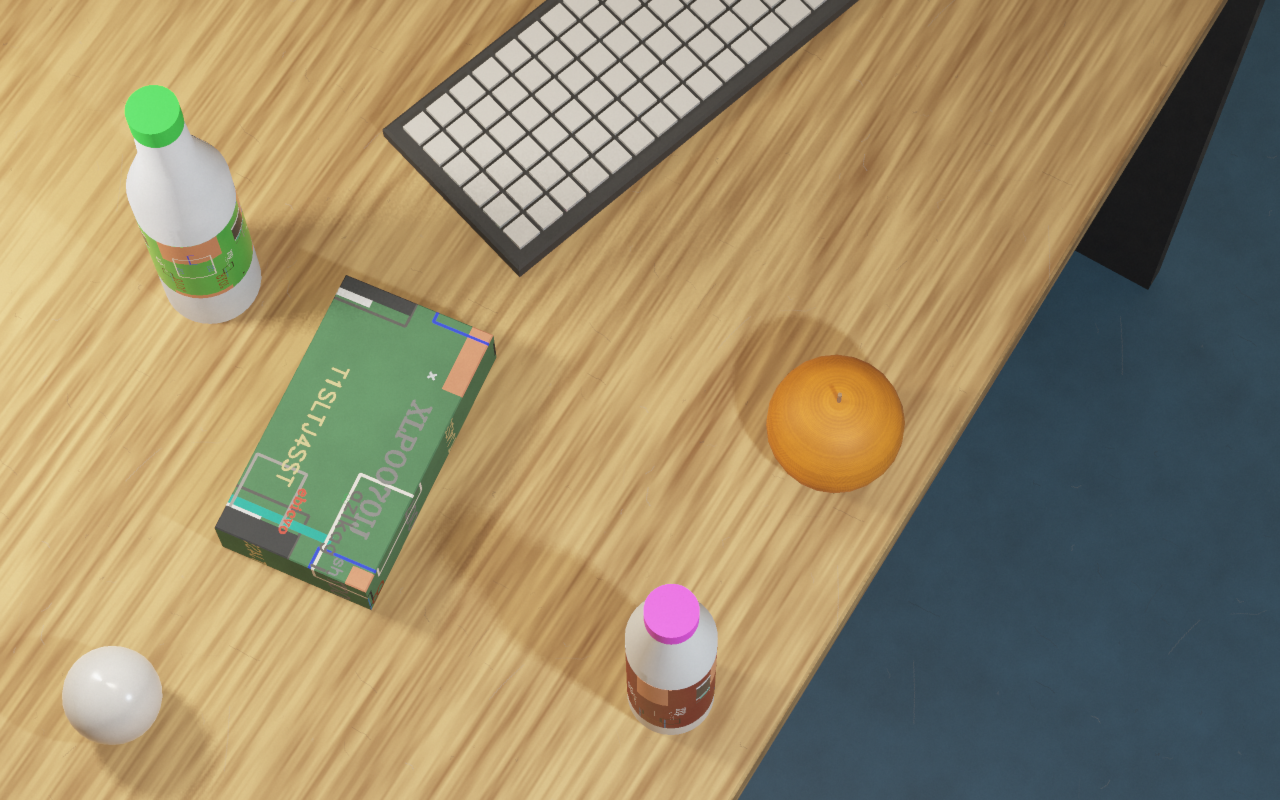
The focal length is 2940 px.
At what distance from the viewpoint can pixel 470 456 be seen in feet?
5.818

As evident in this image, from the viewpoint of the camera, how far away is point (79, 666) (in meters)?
1.677

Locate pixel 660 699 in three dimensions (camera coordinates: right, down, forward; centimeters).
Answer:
(1.1, 16.7, 164.0)

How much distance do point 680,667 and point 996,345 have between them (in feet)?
1.090

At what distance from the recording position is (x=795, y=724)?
2.345 metres

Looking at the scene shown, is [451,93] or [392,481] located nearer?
[392,481]

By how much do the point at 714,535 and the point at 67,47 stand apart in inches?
20.65

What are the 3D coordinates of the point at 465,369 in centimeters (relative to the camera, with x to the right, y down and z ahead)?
(-10.4, -1.8, 175.4)

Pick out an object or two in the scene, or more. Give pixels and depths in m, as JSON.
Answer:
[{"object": "ball", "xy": [112, 695], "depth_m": 1.664}, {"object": "box", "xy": [357, 442], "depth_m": 1.738}]

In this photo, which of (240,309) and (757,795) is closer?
(240,309)

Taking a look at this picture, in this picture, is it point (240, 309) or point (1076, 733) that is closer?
point (240, 309)

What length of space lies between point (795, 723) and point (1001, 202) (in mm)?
647

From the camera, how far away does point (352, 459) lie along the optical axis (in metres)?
1.734

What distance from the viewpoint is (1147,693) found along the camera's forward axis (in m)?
2.352

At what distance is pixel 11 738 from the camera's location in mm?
1712

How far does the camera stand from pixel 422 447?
173.6 centimetres

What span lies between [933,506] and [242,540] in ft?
2.747

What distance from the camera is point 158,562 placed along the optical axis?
1751mm
